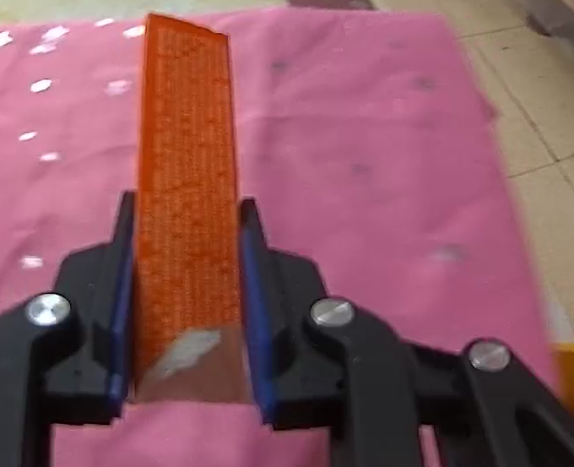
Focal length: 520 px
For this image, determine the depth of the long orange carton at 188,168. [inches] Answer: around 4.2 inches
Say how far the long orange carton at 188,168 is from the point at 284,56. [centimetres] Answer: around 17.7 centimetres
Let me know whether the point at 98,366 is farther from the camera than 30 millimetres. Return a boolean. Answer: true
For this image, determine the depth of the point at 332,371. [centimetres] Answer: around 8.0 centimetres
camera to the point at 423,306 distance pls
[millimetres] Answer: around 197 millimetres
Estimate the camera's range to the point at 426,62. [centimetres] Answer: around 26.4 centimetres
